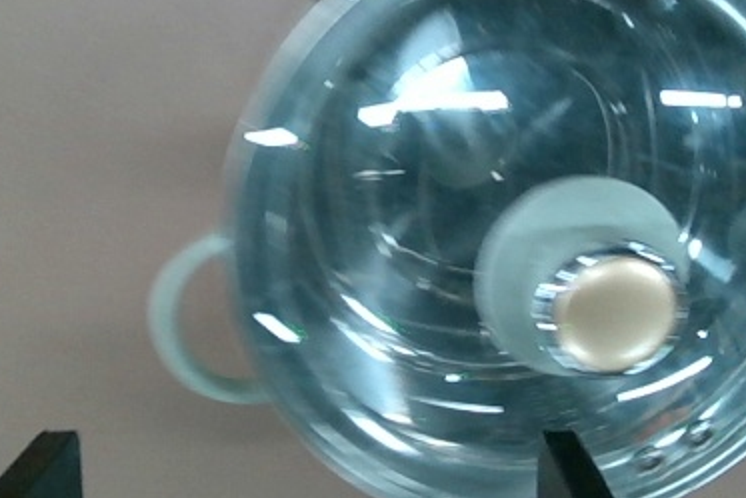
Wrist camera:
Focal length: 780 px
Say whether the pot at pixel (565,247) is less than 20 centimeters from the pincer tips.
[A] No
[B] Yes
B
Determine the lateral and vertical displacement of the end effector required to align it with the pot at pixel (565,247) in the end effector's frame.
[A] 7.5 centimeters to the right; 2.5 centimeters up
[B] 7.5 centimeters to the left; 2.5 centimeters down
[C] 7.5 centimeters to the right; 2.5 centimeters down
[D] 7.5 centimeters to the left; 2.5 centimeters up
A
